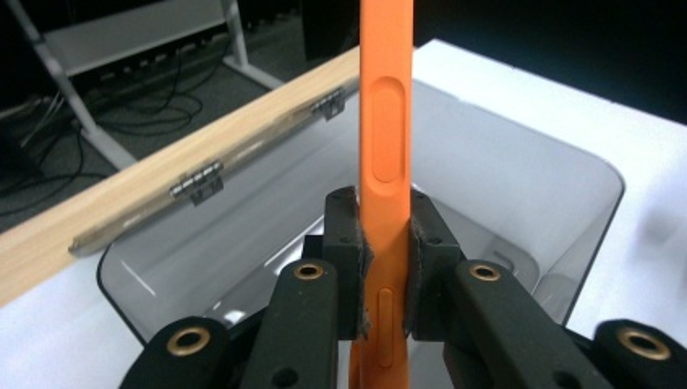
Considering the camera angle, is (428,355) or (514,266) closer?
(428,355)

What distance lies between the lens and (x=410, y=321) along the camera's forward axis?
0.274 ft

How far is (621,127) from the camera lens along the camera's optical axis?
1.283 ft

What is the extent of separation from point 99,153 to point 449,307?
5.394 ft

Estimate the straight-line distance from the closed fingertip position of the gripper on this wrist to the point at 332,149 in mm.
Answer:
185

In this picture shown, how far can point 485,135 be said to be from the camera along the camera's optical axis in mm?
248

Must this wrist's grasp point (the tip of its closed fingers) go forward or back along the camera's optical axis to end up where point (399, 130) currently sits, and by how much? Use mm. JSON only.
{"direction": "back", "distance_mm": 28}

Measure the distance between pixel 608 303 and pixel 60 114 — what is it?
78.03 inches

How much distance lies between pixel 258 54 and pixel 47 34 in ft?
2.956

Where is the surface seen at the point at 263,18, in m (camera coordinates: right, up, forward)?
(-0.472, 1.036, 2.060)

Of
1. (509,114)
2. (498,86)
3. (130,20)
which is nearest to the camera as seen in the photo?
(509,114)

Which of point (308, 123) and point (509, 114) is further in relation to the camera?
point (509, 114)

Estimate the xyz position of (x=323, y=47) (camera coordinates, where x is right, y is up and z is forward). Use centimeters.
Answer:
(-8.9, 64.4, 153.9)

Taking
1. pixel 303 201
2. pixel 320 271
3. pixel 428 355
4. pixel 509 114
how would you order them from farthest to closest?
pixel 509 114, pixel 303 201, pixel 428 355, pixel 320 271

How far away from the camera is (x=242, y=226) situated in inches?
11.28

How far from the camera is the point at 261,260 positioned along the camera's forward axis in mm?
266

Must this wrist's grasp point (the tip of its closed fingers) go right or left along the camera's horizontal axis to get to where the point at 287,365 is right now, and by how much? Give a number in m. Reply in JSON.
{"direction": "left", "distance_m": 0.017}

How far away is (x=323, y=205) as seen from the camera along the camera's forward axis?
11.95 inches

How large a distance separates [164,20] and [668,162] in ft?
5.473

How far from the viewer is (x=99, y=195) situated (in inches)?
13.15

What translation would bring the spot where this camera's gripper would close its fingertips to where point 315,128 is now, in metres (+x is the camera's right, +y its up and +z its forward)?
(-0.029, 0.052, 0.127)

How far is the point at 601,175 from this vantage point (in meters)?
0.202

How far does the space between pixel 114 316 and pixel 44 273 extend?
0.092 metres

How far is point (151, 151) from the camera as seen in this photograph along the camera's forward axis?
4.458 feet

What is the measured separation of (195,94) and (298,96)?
1.360 m

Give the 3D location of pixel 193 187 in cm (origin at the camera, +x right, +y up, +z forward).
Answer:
(-7.9, 0.4, 18.4)
